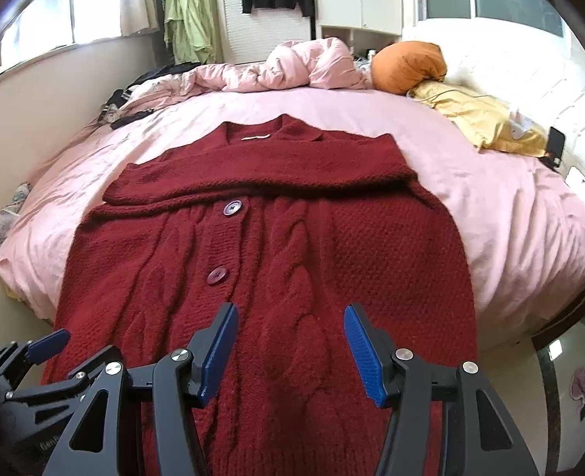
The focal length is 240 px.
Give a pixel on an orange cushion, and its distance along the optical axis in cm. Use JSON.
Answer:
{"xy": [407, 66], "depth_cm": 69.8}

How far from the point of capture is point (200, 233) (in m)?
0.236

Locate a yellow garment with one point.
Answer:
(484, 120)

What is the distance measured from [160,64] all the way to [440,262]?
2160 mm

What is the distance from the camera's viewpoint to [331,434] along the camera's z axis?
95 millimetres

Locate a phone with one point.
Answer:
(556, 142)

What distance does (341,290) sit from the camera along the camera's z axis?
19.7 centimetres

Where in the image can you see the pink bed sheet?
(503, 221)

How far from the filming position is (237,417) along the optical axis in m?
0.102

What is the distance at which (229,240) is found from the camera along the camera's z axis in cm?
22.6

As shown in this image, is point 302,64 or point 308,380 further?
point 302,64

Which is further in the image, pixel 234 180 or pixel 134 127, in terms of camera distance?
pixel 134 127

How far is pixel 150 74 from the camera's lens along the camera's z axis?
0.950 m

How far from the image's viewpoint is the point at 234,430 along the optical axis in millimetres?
96

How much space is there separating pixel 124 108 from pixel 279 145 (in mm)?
1079

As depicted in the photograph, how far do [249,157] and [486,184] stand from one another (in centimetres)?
40.6

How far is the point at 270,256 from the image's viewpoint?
21.2cm

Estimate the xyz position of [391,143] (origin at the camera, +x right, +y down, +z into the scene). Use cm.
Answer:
(16.4, -15.8, 35.0)

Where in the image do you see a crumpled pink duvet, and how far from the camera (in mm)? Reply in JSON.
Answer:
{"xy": [291, 66], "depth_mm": 839}

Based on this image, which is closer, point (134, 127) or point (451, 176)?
point (451, 176)

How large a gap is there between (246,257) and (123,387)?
16.5cm

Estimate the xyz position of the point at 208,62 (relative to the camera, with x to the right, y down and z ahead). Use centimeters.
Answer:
(-59.5, -127.9, 129.1)
